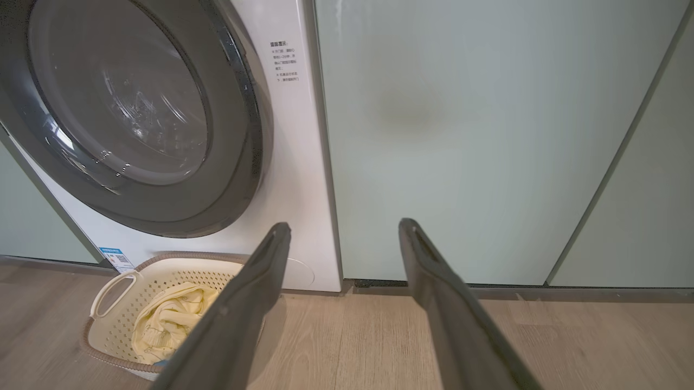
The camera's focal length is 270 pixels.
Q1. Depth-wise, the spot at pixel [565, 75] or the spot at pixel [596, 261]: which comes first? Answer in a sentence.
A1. Comparing how far the spot at pixel [565, 75] and the spot at pixel [596, 261] are from the camera, the nearer is the spot at pixel [565, 75].

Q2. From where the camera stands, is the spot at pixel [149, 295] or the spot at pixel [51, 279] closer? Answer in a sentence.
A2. Between the spot at pixel [149, 295] and the spot at pixel [51, 279], the lens is nearest to the spot at pixel [149, 295].

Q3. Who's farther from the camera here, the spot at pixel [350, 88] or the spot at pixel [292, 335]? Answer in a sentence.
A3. For the spot at pixel [350, 88] versus the spot at pixel [292, 335], the deeper object is the spot at pixel [292, 335].

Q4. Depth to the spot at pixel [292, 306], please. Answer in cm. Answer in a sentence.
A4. The estimated depth of the spot at pixel [292, 306] from the camera is 61 cm.

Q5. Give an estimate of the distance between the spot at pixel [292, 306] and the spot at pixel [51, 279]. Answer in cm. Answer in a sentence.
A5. The distance separating the spot at pixel [292, 306] and the spot at pixel [51, 279] is roughly 78 cm.

